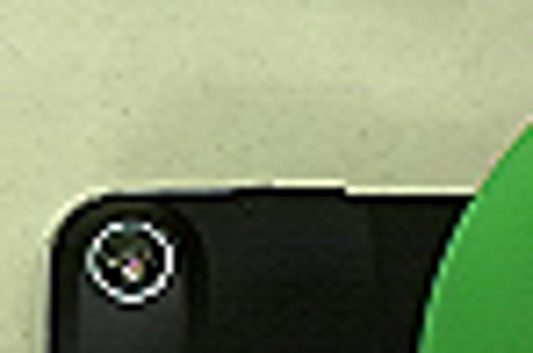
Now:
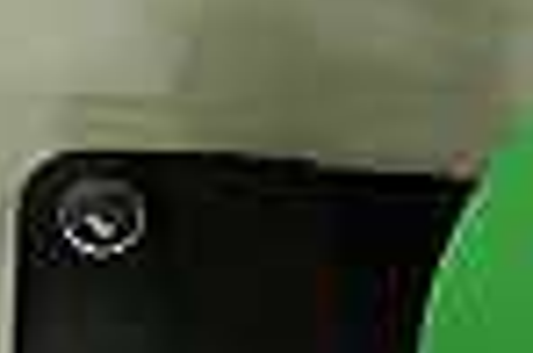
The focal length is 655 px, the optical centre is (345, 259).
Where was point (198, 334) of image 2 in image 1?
out of view
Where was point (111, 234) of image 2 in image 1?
[140, 278]
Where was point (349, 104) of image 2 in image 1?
[391, 120]
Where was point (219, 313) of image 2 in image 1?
[253, 349]
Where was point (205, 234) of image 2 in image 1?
[235, 268]
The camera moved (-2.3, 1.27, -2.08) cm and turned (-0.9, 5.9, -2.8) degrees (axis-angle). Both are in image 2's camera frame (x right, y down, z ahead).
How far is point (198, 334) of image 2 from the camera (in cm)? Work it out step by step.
In image 1: out of view, so can't triangulate
Depth by eye ~ 45.4 cm
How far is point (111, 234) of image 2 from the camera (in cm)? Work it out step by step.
In image 1: (140, 278)
Lens distortion: small
Without the rotation = (140, 278) rotated by (0.9, -5.9, 2.8) degrees = (63, 256)
Parallax in x = 63 - 111 = -48 px
Pixels from centre = 63 - 345 = -282 px
Depth = (focal length * move right - pixels from centre * move ahead) / parallax = (655 * (-2.3) - (-282) * (-2.08)) / (-48) = (-1506.5 - 586.56) / (-48) = -2093.06 / (-48) = 43.6 cm
